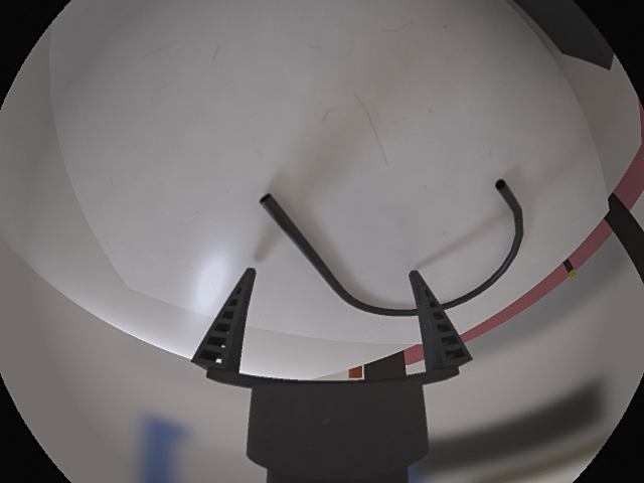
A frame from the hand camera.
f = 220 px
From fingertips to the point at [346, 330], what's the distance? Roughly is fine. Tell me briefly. Around 5 in, I'd say.
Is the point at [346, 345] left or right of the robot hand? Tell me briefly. Going by the photo, right.
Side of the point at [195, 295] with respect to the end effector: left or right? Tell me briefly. From what I can see, left.
